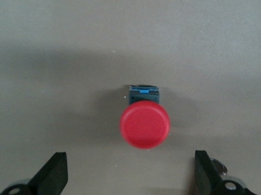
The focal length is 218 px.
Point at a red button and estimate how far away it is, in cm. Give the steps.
Position in the image: (144, 124)
Edge pixels: (119, 124), (170, 124)
Apparent span = 170 - 119 = 51 px
Actual span: about 3.8 cm
Distance = focal length * actual span / apparent span = 218 * 3.8 / 51 = 16.2 cm
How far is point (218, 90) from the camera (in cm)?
23.8
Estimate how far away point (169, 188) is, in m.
0.254
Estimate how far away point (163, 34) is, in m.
0.227
